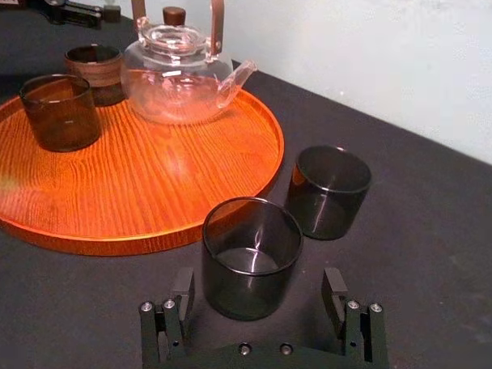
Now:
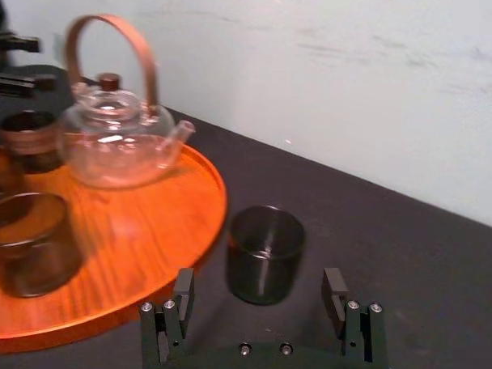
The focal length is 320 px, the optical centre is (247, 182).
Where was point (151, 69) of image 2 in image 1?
[220, 1]
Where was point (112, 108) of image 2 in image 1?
[174, 42]
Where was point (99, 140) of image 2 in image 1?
[161, 74]
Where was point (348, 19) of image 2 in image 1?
out of view
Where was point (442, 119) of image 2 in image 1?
out of view
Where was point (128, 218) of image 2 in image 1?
[187, 152]
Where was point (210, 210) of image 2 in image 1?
[266, 152]
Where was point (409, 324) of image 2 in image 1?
[464, 270]
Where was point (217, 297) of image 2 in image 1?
hidden
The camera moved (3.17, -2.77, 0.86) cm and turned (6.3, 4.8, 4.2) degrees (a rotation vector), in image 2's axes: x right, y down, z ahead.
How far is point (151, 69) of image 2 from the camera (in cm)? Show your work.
Same point in image 1: (220, 1)
Lens distortion: small
Without the rotation = (220, 1) rotated by (-6.3, -4.8, -4.2) degrees = (183, 46)
Shift in x = 183 − 151 = 32 px
Pixels from centre = 183 − 247 = -64 px
Depth = (focal length × move right − pixels from centre × move ahead) / shift = (320 × 3.17 − (-64) × 0.86) / 32 = (1014.4 − (-55.04)) / 32 = 1069.44 / 32 = 33.4 cm
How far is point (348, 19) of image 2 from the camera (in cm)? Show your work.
Same point in image 1: out of view, so can't triangulate
Estimated depth ≈ 39.3 cm
